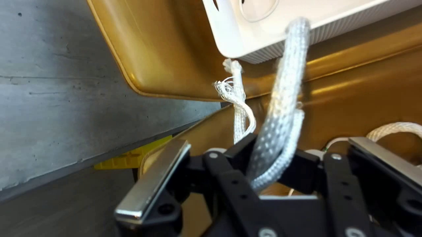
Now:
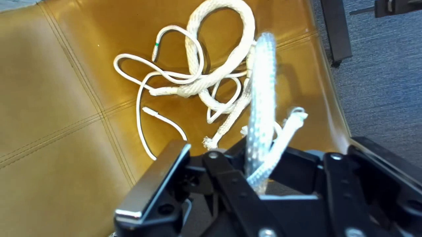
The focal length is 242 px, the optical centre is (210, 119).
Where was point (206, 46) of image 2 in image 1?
hidden
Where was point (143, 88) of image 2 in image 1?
hidden
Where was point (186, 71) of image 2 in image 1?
hidden
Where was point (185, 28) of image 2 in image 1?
hidden
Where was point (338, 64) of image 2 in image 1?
out of view
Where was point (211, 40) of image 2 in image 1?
hidden
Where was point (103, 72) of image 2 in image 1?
hidden
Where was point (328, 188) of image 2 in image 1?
on the gripper
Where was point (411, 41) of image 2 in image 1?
out of view
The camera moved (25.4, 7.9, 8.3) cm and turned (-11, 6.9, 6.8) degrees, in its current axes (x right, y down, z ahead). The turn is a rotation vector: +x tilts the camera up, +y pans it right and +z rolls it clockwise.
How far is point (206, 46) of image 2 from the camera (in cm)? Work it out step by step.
In image 1: hidden, so can't triangulate
Depth by eye ≈ 40.1 cm
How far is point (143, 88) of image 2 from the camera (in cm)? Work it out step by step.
In image 1: hidden, so can't triangulate
Depth by eye ≈ 44.8 cm
